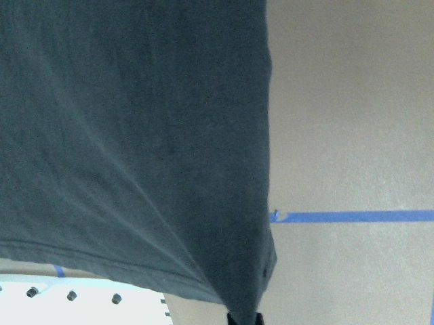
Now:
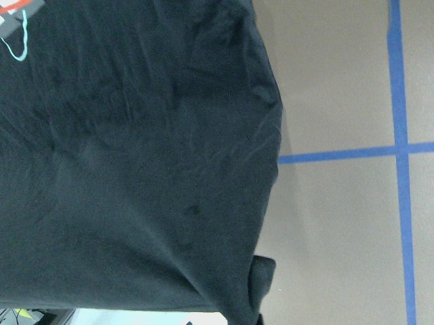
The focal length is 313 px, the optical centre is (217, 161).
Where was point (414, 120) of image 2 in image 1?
out of view
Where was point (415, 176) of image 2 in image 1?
out of view
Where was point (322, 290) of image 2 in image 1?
out of view
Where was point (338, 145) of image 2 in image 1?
[370, 209]
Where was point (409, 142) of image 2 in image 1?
out of view
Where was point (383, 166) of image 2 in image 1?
[421, 238]
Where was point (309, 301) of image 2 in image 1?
out of view
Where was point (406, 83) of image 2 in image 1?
out of view
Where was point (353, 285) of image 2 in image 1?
out of view
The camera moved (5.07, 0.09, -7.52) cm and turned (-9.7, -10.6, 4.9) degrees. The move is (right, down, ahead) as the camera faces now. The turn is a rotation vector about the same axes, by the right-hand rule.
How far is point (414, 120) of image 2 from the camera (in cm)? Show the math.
Match in image 1: out of view, so can't triangulate
Estimated depth ~ 25.8 cm
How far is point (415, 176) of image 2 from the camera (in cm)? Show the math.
Match in image 1: out of view, so can't triangulate
Estimated depth ~ 28.5 cm
